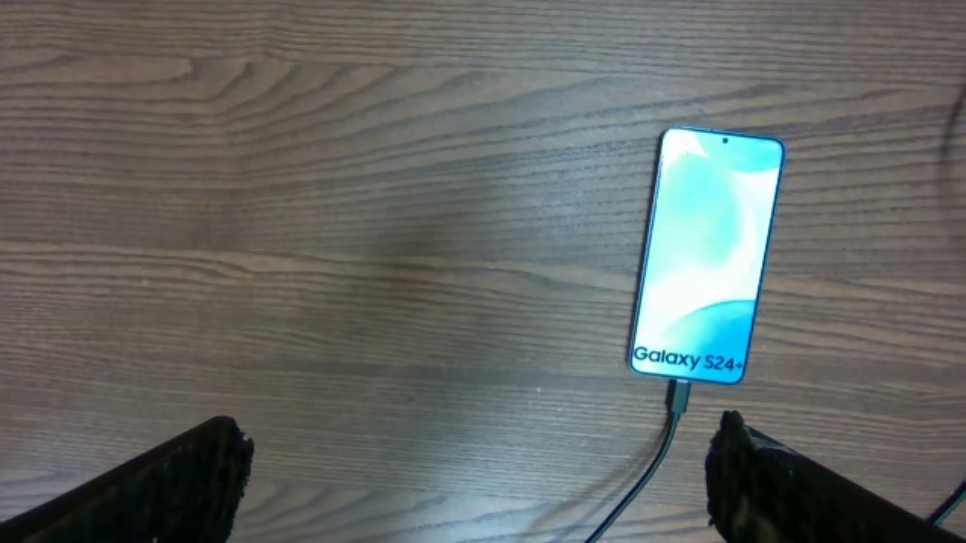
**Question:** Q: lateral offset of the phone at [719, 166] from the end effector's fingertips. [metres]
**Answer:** right by 0.146 metres

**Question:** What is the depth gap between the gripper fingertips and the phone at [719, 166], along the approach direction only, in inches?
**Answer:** 9.0 inches

